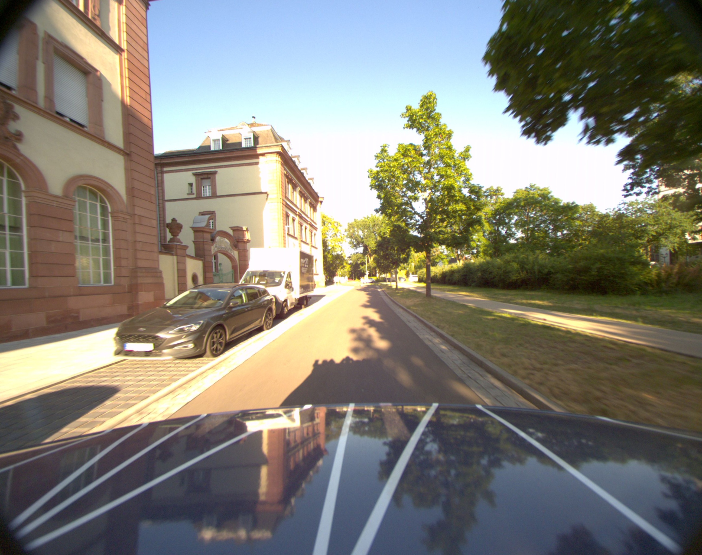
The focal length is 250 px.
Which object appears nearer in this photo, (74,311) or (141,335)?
(141,335)

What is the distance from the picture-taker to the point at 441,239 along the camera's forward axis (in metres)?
13.0

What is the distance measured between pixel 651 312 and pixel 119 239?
18356 millimetres

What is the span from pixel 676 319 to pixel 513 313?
377 cm

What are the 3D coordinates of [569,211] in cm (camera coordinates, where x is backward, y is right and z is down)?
(-5046, 4437, -1406)

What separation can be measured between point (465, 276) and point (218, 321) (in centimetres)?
2190

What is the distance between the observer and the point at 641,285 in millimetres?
9480

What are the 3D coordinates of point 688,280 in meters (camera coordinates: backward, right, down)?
(-8.67, 11.80, -0.01)

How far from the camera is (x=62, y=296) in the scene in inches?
303

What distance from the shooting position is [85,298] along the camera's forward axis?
8.28 m

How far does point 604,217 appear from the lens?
138 feet

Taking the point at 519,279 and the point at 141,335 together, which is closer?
the point at 141,335

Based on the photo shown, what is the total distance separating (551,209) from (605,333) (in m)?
58.1

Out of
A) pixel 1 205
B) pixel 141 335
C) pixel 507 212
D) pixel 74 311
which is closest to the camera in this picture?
pixel 141 335

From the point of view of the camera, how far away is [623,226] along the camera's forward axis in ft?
131

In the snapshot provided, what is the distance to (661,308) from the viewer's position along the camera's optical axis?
7944mm

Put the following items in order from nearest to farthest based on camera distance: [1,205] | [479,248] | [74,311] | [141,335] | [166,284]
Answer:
[141,335], [1,205], [74,311], [166,284], [479,248]

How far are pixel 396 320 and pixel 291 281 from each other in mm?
5198

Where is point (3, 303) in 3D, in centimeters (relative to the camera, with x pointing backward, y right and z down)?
(-647, -917, 60)

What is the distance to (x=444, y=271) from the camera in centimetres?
2975

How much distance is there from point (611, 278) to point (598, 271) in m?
0.47

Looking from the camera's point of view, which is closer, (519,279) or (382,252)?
(519,279)

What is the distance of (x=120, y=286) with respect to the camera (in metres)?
9.44
